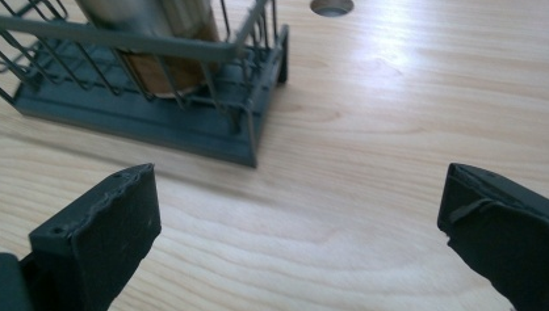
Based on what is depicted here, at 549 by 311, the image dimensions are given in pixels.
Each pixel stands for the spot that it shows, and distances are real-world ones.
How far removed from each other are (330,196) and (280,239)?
4.6 cm

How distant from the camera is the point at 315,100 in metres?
0.247

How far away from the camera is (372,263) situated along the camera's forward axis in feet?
0.566

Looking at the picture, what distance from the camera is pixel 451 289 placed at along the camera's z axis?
6.38 inches

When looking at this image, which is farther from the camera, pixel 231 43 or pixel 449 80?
pixel 449 80

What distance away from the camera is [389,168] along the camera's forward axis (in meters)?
0.206

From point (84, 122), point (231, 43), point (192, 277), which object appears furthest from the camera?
point (84, 122)

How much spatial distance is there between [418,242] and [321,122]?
0.111 meters

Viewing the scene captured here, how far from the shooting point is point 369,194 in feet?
0.645

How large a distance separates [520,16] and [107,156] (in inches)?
16.43

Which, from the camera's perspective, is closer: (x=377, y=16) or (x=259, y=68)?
(x=259, y=68)

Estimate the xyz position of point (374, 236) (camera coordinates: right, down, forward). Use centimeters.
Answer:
(6.4, 5.2, 18.1)

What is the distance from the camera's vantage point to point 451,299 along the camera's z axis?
6.28 inches

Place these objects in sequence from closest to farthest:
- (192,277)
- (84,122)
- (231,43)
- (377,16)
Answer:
(231,43), (192,277), (84,122), (377,16)

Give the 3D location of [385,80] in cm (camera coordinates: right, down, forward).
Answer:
(9.9, -6.7, 25.5)

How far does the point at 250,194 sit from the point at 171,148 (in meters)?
0.078

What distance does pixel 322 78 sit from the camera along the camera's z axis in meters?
0.262

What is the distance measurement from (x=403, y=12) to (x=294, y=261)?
0.289 metres

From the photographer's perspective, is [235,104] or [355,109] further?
[355,109]

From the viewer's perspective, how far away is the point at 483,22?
0.289 metres

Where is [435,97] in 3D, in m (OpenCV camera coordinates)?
(0.136, -0.049, 0.240)

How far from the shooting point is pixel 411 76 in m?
0.255

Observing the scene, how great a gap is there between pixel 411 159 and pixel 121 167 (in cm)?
22.1
